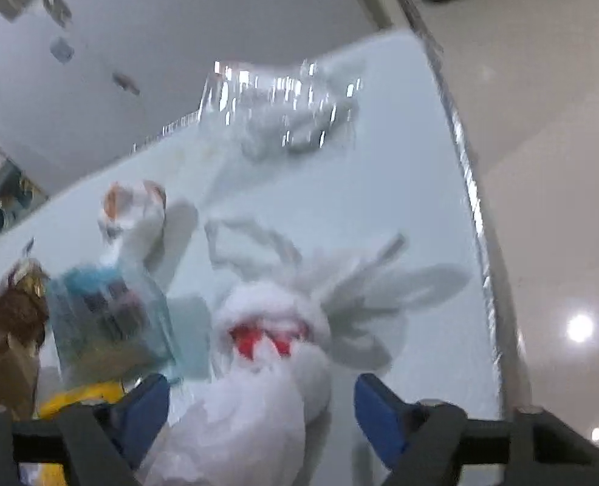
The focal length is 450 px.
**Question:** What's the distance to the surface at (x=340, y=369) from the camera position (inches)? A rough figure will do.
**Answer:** 8

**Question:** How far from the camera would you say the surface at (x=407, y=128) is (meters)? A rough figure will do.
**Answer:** 0.27

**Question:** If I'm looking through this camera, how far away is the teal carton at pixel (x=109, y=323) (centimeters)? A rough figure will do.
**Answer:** 24

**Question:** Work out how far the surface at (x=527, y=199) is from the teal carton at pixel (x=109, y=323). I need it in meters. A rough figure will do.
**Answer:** 1.14

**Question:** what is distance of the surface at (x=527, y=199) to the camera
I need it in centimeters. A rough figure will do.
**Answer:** 111

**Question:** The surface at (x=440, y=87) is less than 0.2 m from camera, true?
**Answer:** No

